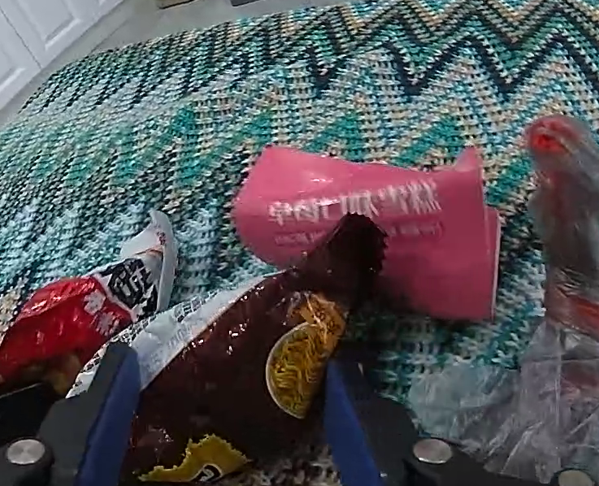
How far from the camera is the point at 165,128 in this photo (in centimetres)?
24.5

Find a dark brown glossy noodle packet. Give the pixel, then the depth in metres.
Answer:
[236,379], 0.107 metres

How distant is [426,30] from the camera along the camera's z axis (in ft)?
0.770

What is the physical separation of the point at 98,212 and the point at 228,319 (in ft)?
0.465

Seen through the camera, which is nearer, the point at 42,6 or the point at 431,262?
the point at 431,262

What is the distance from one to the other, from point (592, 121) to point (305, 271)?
0.131 meters

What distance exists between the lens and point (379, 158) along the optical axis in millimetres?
186

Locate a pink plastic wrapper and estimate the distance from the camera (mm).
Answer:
[436, 247], 121 mm

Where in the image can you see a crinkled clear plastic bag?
(553, 362)

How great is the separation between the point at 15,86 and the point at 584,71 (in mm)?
1933

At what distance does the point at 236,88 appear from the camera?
0.792 ft

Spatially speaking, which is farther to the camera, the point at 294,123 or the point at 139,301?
the point at 294,123

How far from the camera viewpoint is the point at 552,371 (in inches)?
4.01

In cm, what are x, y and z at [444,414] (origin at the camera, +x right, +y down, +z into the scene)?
(3.7, 4.3, 11.7)

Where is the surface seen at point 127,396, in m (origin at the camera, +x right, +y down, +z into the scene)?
(-0.036, 0.033, 0.098)

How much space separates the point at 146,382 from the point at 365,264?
0.059 m

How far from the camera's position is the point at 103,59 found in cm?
36.7

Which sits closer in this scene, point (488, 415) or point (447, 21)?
point (488, 415)

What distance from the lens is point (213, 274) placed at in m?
0.174

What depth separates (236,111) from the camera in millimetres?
238
